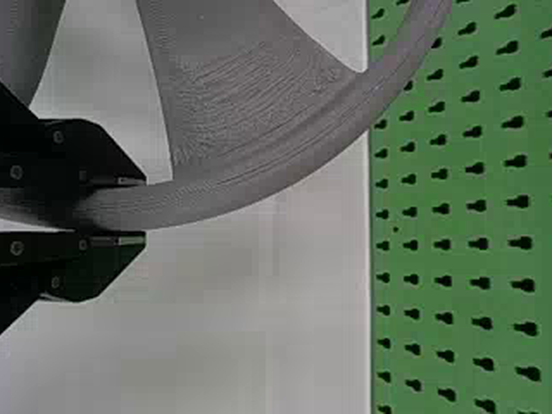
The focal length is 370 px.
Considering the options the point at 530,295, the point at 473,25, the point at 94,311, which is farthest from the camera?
the point at 473,25

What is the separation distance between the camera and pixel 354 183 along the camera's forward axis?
0.591 metres

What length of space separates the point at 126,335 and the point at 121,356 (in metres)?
0.019

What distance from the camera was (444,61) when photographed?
1.728 ft

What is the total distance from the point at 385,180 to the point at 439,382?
0.998 ft

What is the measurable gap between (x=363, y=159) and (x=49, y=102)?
43.9 cm

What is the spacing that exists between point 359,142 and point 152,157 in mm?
346

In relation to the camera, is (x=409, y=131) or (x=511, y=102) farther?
(x=409, y=131)

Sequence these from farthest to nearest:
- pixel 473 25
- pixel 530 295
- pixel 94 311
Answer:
1. pixel 473 25
2. pixel 530 295
3. pixel 94 311

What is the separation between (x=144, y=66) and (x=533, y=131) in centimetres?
45.3

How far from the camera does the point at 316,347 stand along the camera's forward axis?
0.510 meters

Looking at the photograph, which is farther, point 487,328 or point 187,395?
point 487,328

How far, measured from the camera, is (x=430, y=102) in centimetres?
53.9

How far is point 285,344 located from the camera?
477 millimetres

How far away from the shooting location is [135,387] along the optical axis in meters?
0.366

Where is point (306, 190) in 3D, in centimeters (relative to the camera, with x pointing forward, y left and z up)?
(52.5, -4.3, 2.3)

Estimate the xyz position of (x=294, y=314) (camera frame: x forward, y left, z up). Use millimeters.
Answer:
(490, -24, -143)

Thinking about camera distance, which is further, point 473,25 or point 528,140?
point 473,25

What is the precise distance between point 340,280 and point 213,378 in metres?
0.230

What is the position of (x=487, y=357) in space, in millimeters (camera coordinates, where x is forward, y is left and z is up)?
(452, -267, -191)

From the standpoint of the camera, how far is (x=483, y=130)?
473mm

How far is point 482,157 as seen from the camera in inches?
18.59

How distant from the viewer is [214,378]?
415 millimetres
